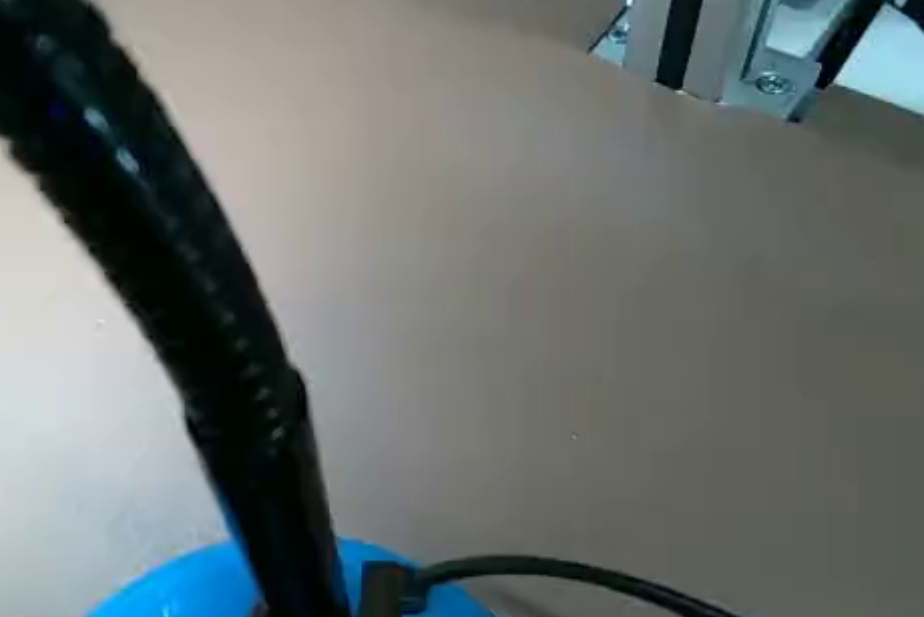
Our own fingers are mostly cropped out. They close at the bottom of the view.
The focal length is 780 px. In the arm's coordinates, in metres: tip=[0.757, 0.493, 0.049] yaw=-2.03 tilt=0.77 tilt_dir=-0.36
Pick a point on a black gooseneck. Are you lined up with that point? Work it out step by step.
Black gooseneck: at (137, 218)
Where the gripper would land if lowered straight down: (337, 595)
Offset right in the picture ≈ 0.005 m, after correcting for the viewing angle (in raw pixels, the point is left of the landing spot)
Offset up in the picture ≈ -0.012 m, after correcting for the viewing angle (in raw pixels, the point is above the landing spot)
Picture right, in the arm's axes = (cos(yaw), sin(yaw)) = (cos(-2.03), sin(-2.03)) = (-0.443, -0.896)
Picture up, in the arm's axes = (-sin(yaw), cos(yaw)) = (0.896, -0.443)
Move = offset right × picture right + offset up × picture up = 0.005 × (-0.443, -0.896) + (-0.012) × (0.896, -0.443) = (-0.013, 0.001) m
New position = tip + move = (0.757, 0.493) + (-0.013, 0.001) = (0.744, 0.494) m
Distance to move = √((-0.013)² + 0.001²) = 0.013 m
Lined up (within 0.02 m)? 0.013 < 0.02, so yes
